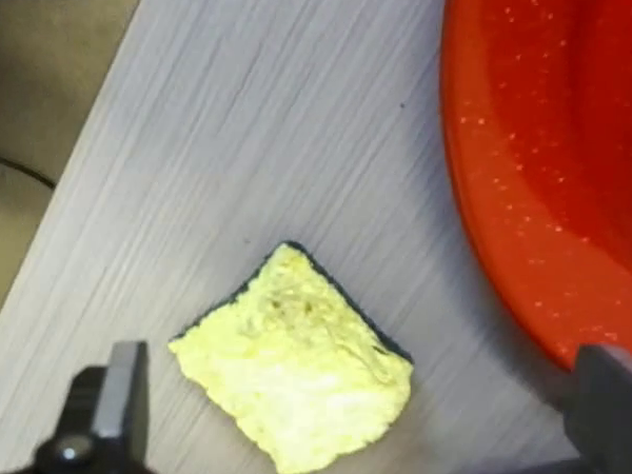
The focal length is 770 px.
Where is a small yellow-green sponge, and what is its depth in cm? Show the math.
Position in the image: (296, 368)
Edge pixels: (229, 298), (369, 444)
Apparent span = sqrt((369 - 229)^2 + (444 - 298)^2) = 202 px
Actual span ≈ 6.5 cm
Depth = focal length * actual span / apparent span = 770 * 6.5 / 202 = 24.8 cm
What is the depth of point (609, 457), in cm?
14.6
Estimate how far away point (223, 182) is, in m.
0.232
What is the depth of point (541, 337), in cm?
22.6
